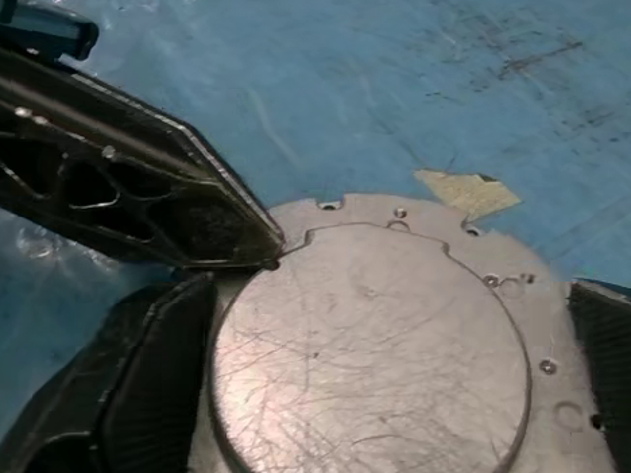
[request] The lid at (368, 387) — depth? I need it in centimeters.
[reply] 8.5
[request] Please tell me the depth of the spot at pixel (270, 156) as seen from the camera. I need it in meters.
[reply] 0.189
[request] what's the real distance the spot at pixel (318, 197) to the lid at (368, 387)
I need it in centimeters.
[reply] 10.1
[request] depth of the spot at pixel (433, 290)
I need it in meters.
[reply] 0.097
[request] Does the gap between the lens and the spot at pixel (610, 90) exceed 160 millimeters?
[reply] Yes
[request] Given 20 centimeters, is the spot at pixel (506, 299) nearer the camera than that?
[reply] Yes
